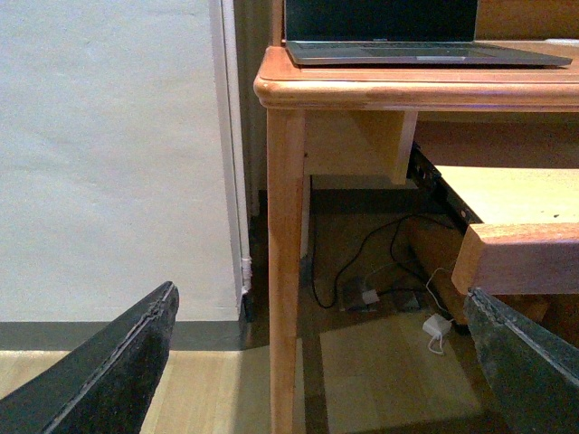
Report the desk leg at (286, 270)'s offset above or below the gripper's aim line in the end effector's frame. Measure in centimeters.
20 centimeters down.

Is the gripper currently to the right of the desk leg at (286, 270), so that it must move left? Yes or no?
Yes.

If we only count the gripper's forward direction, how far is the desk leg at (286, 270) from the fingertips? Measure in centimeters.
28 centimeters.

